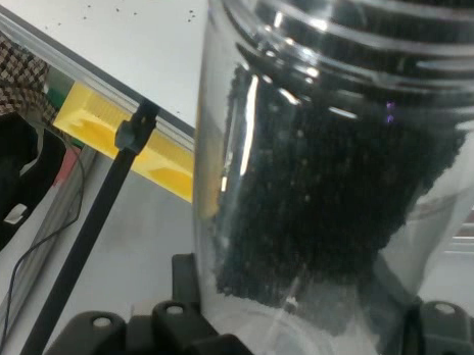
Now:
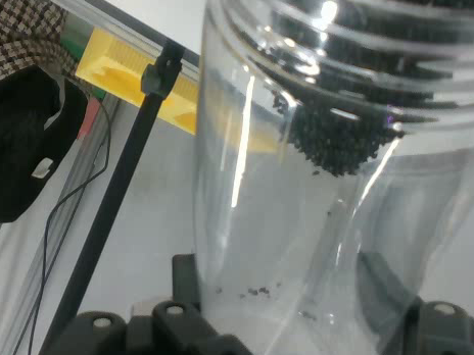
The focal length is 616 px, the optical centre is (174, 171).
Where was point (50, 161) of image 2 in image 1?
[24, 207]
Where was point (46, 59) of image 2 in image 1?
[27, 107]
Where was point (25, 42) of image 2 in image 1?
[6, 89]
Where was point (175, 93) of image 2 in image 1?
[149, 148]
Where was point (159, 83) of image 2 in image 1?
[133, 138]
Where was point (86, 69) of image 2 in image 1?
[64, 120]
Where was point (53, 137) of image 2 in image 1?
[28, 183]
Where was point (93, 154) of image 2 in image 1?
[69, 202]
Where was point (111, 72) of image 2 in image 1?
[89, 125]
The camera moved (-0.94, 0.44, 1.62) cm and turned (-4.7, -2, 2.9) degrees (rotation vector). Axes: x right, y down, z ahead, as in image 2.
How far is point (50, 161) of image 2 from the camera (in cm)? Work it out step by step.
Match in image 1: (24, 207)
Lens distortion: small
Without the rotation = (24, 207) rotated by (4.7, 2, -2.9) degrees = (48, 163)
Parallax in x = 48 - 50 = -2 px, too small to triangulate
Estimated depth: about 142.5 cm
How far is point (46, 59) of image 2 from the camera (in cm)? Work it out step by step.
Match in image 1: (27, 107)
Lens distortion: small
Without the rotation = (27, 107) rotated by (4.7, 2, -2.9) degrees = (44, 63)
Parallax in y = 63 - 59 = 4 px, too small to triangulate
Estimated depth: about 127.3 cm
